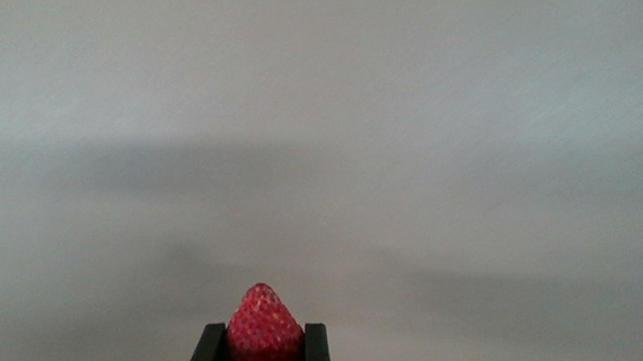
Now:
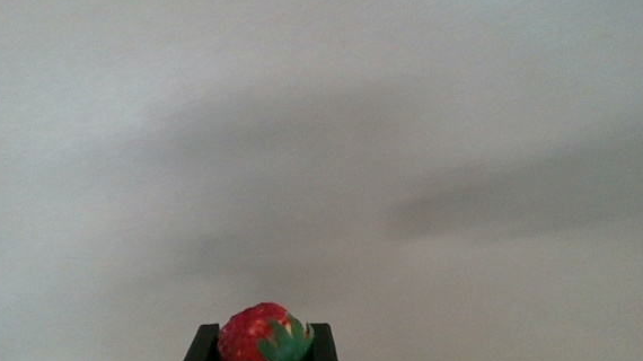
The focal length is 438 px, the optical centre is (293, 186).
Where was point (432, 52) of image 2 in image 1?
[480, 310]
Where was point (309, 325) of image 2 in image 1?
on the gripper
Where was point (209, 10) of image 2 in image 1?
[304, 203]
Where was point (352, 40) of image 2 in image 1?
[419, 276]
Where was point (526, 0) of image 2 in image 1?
[563, 300]
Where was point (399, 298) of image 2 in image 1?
out of view
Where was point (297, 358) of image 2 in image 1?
moved
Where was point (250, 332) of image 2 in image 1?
moved
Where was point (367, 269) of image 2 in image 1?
out of view
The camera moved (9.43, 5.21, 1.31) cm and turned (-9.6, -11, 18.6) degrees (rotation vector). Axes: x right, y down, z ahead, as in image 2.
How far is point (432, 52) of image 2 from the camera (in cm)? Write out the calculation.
Match in image 1: (480, 310)
Lens distortion: small
Corrected for the turn = (480, 310) rotated by (9.6, 11, -18.6) degrees = (605, 159)
Parallax in x = 605 − 432 = 173 px
Pixels from centre = 605 − 293 = 312 px
Depth = (focal length × move right − pixels from centre × move ahead) ÷ parallax = (438 × 9.43 − 312 × 1.31) ÷ 173 = (4130.34 − 408.72) ÷ 173 = 3721.62 ÷ 173 = 21.5 cm
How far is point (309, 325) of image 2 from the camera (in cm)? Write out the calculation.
Match in image 1: it moves with the camera, so can't triangulate
Depth by eye ≈ 15.6 cm
